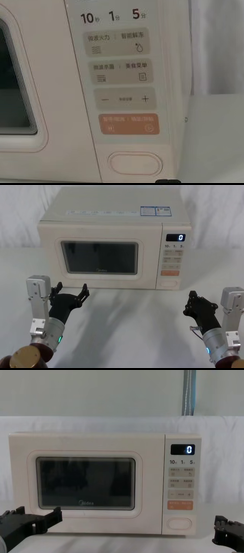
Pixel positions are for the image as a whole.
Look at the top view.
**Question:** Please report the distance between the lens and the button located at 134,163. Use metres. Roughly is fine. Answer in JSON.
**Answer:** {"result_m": 0.29}

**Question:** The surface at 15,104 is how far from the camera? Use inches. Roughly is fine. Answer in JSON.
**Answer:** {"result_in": 12}

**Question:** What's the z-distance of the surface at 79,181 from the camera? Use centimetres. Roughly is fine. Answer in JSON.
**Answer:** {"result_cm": 32}

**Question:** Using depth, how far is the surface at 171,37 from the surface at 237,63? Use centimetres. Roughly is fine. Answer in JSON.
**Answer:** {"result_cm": 35}

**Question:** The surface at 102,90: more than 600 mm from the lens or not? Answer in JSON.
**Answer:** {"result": false}

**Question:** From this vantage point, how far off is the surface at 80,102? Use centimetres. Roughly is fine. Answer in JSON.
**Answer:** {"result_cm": 28}

